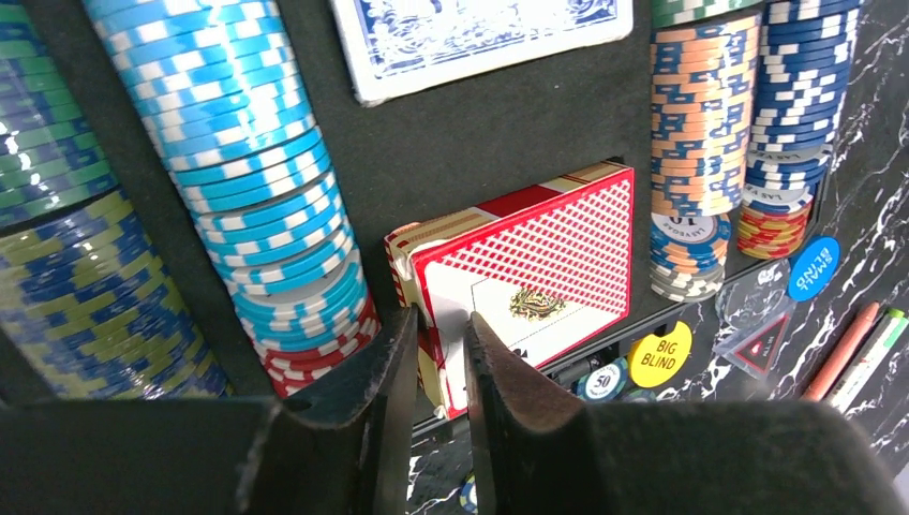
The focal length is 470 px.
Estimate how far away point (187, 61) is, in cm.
9.7
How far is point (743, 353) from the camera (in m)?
0.33
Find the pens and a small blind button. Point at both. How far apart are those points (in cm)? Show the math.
Pens: pixel (848, 348), depth ~ 39.1 cm
Small blind button: pixel (814, 267), depth ~ 33.0 cm
Gap in the image plane ~ 10.5 cm
Depth gap = 39.1 - 33.0 = 6.1 cm
Straight-line distance = sqrt(gap in the image plane**2 + depth gap**2) = sqrt(10.5**2 + 6.1**2) = 12.1 cm
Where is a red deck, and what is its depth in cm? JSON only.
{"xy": [536, 267], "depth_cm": 15.7}
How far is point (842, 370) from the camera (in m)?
0.42
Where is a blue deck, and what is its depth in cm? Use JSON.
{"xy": [472, 33], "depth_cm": 12.7}
